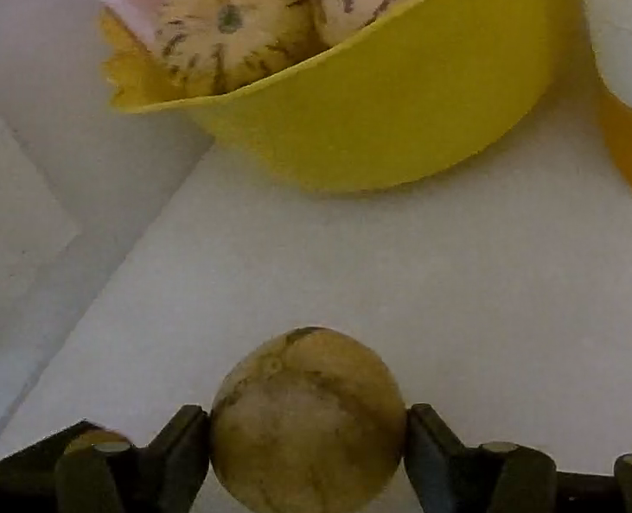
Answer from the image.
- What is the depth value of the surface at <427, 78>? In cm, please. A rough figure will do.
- Somewhere near 19 cm.
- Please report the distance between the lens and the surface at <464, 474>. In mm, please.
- Roughly 103 mm from the viewpoint.
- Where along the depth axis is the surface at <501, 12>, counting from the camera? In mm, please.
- 178 mm from the camera.
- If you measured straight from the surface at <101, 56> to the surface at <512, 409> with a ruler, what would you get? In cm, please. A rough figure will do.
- Close to 24 cm.
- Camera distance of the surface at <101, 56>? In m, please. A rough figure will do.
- Somewhere near 0.29 m.
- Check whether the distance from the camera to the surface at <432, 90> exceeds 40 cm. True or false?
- False.
